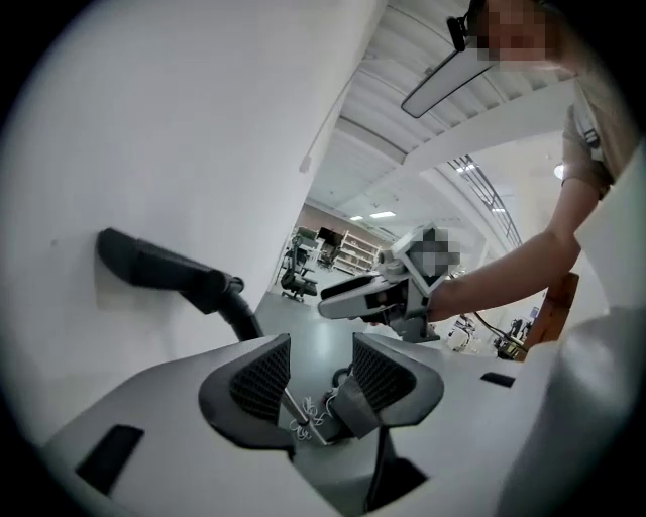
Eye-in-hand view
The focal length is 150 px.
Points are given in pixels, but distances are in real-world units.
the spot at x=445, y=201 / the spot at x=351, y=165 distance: 197.1 centimeters
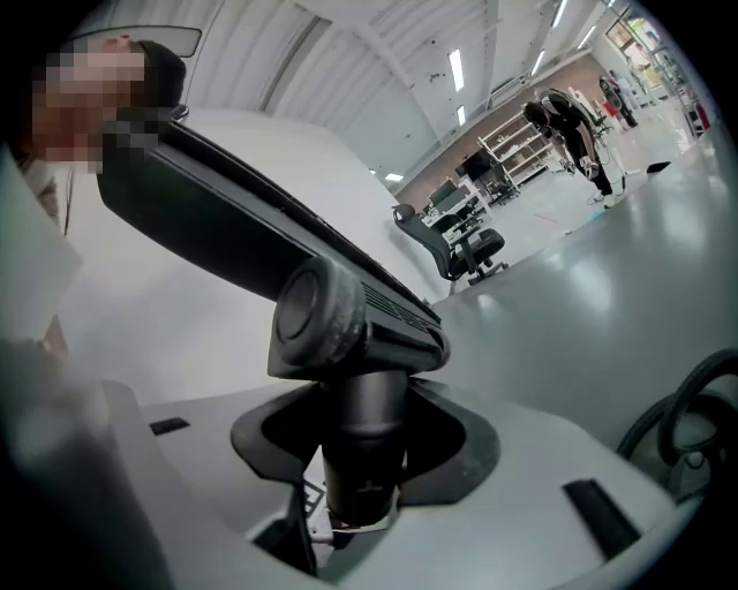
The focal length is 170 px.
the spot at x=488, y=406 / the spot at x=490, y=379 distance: 11.0 centimeters
